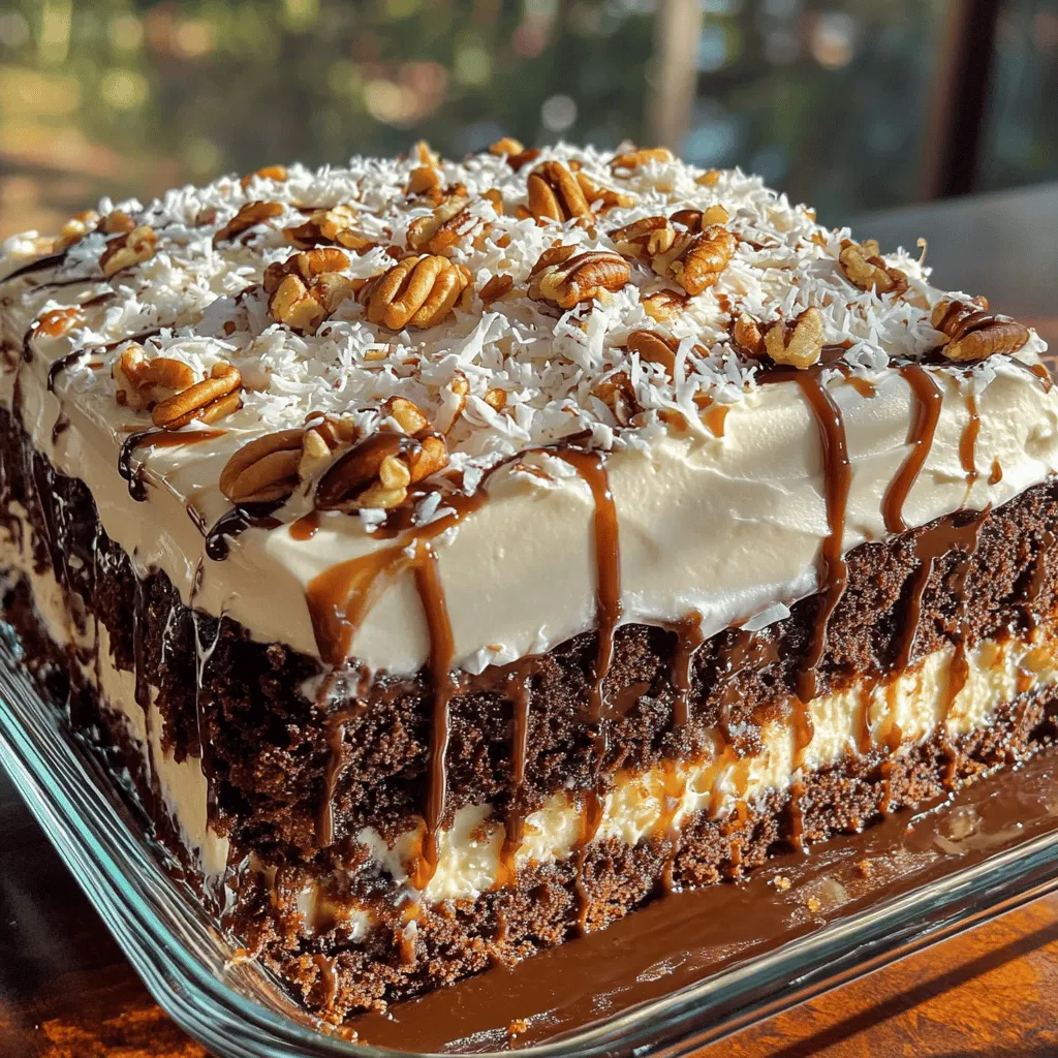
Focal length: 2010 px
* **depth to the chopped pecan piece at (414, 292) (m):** 0.483
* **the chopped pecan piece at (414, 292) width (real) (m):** 0.017
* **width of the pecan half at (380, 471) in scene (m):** 0.016
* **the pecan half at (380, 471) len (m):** 0.029
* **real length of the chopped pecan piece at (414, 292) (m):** 0.026
